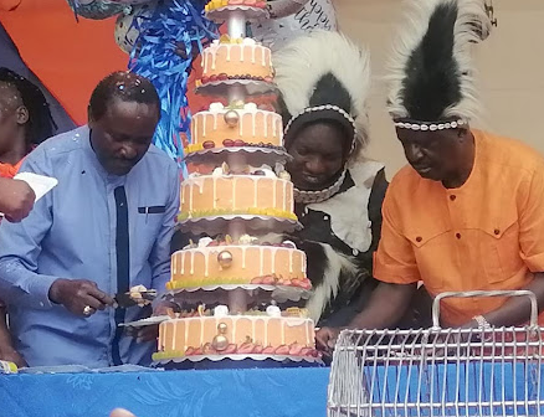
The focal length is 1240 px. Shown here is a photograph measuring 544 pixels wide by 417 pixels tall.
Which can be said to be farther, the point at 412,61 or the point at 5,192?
the point at 412,61

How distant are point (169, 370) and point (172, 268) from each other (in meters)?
0.38

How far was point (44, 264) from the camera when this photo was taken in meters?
3.20

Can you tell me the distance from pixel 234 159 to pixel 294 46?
103 cm

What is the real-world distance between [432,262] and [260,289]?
578 mm

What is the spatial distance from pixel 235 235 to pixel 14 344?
775 millimetres

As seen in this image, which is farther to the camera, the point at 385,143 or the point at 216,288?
the point at 385,143

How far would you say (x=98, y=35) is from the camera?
5.64 meters

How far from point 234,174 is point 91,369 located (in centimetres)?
58

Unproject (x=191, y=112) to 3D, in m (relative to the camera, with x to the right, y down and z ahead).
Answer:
(-0.28, -0.34, 4.38)

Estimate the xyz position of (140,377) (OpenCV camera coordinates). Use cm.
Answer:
(-27, 35, 254)

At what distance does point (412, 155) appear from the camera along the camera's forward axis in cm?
313

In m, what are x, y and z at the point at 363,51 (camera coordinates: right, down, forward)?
(0.29, -0.51, 3.99)

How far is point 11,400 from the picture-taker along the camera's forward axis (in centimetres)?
259

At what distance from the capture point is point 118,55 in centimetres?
565

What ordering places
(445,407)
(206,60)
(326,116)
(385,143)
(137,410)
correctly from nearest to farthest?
(445,407)
(137,410)
(206,60)
(326,116)
(385,143)

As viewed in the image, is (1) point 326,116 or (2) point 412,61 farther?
(1) point 326,116

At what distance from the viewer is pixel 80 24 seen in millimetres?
5641

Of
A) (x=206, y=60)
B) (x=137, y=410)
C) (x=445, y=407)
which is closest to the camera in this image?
(x=445, y=407)

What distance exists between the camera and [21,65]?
5.79m

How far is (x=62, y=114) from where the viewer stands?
581 cm

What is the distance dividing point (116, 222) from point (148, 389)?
78 centimetres

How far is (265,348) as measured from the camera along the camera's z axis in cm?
272
